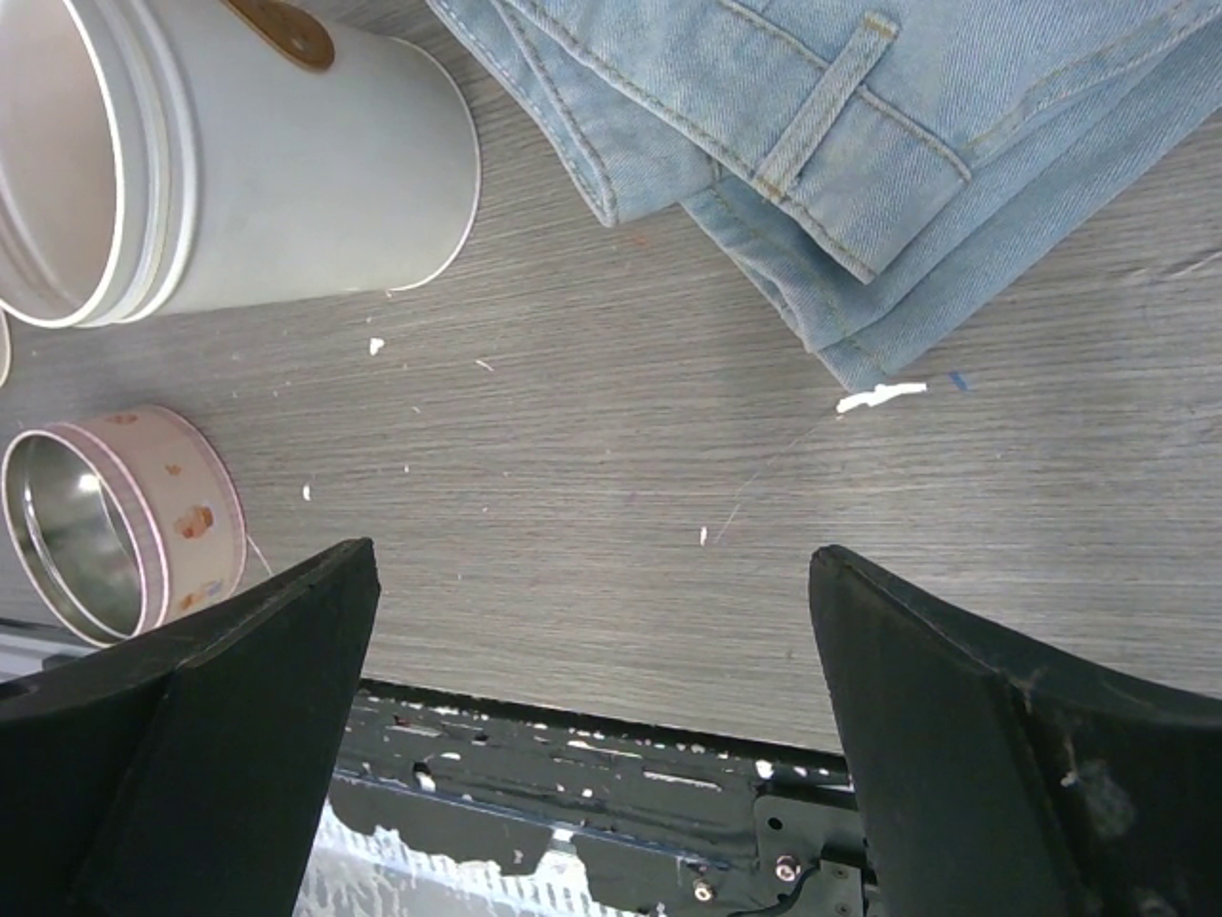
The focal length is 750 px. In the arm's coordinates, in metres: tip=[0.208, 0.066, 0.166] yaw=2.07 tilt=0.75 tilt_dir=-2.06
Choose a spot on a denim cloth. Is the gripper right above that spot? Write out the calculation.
Denim cloth: pixel (884, 157)
Spot straight below the gripper: (784, 418)
Error right in the picture ≈ 0.034 m
Error up in the picture ≈ 0.087 m
Picture right, in the arm's axes = (cos(yaw), sin(yaw)) = (cos(2.07), sin(2.07)) = (-0.479, 0.878)
Picture up, in the arm's axes = (-sin(yaw), cos(yaw)) = (-0.878, -0.479)
Move = error right · picture right + error up · picture up = 0.034 · (-0.479, 0.878) + 0.087 · (-0.878, -0.479) = (-0.093, -0.012) m
Goal = tip + move = (0.208, 0.066) + (-0.093, -0.012) = (0.115, 0.054) m
Length of the move = √((-0.093)² + (-0.012)²) = 0.094 m
Lined up (within 0.02 m)? 0.094 ≥ 0.02, so no
